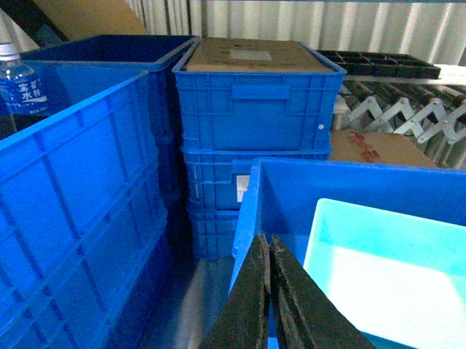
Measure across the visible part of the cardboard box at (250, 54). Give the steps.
True size ≈ 28.4 cm
Edges: (193, 54), (312, 54)
Size in the image = 312 − 193 = 119 px
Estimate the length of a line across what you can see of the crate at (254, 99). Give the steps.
True size ≈ 29.6 cm
Edges: (180, 97), (334, 102)
Size in the image = √((334 − 180)² + (102 − 97)²) = 154 px
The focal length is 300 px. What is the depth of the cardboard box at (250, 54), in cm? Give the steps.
Distance = focal length × true size ÷ size in the image = 300 × 28.4 ÷ 119 = 71.6 cm
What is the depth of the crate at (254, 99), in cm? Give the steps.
Distance = focal length × true size ÷ size in the image = 300 × 29.6 ÷ 154 = 57.7 cm
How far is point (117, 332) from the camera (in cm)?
48.8
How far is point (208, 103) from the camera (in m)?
0.56
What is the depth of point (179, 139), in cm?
68.0
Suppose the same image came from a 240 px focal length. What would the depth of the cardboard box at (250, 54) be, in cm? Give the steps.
Distance = focal length × true size ÷ size in the image = 240 × 28.4 ÷ 119 = 57.3 cm
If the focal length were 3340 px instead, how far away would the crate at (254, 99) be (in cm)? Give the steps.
Distance = focal length × true size ÷ size in the image = 3340 × 29.6 ÷ 154 = 642.0 cm
